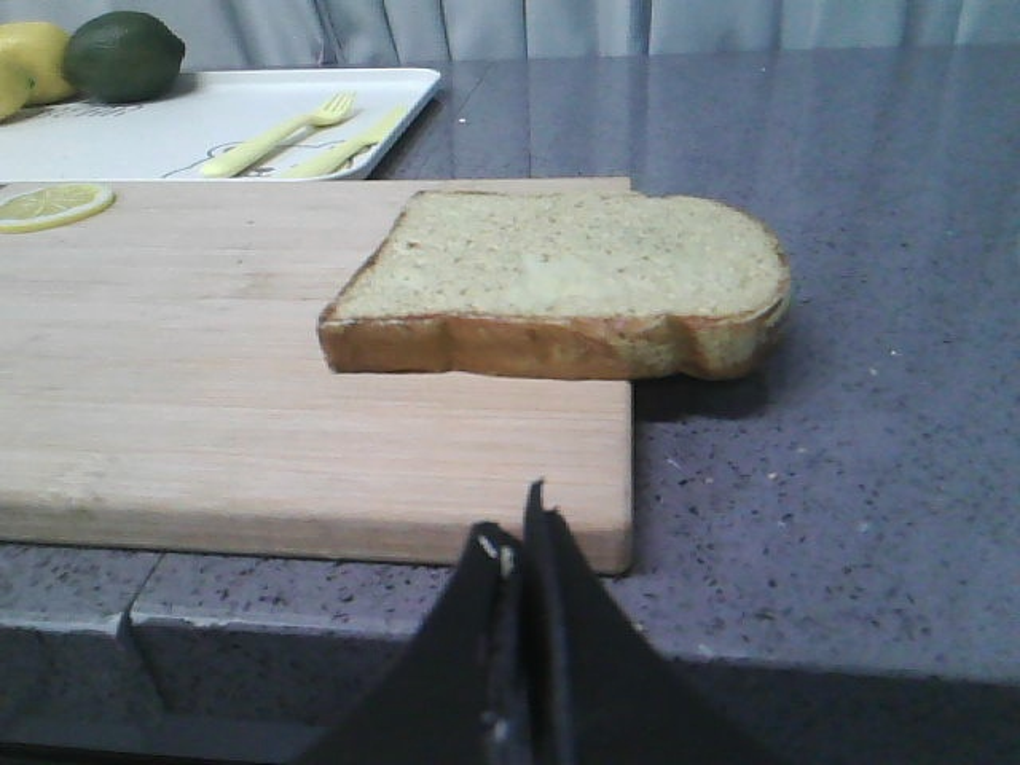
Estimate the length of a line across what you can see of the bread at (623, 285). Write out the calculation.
Physical span ≈ 13.9 cm
Edges: (348, 283), (790, 287)
Apparent span = √((790 − 348)² + (287 − 283)²) = 442 px
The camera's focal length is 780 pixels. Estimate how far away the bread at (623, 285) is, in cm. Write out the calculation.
Depth = focal length × physical span ÷ apparent span = 780 × 13.9 ÷ 442 = 24.5 cm
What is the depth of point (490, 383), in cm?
23.7
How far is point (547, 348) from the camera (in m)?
0.23
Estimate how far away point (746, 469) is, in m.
0.22
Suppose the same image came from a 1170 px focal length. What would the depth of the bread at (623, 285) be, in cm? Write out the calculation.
Depth = focal length × physical span ÷ apparent span = 1170 × 13.9 ÷ 442 = 36.8 cm
